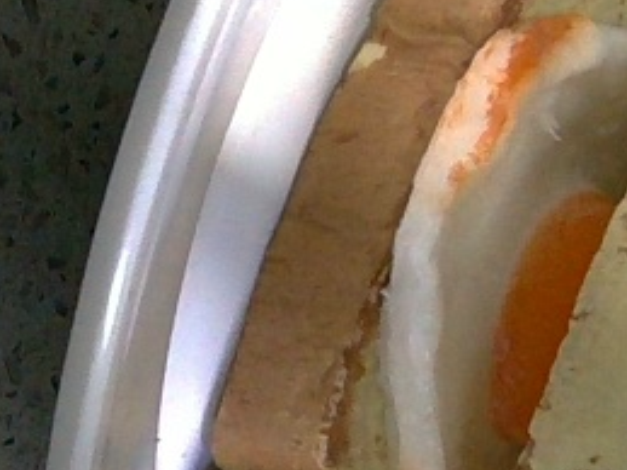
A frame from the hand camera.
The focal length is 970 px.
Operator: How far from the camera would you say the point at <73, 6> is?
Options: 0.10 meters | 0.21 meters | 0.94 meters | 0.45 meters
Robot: 0.10 meters
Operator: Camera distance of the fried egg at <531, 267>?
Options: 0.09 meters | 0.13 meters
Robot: 0.13 meters
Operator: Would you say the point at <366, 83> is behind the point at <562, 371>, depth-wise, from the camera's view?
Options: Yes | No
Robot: Yes
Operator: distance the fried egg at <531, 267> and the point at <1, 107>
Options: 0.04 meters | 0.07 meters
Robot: 0.07 meters
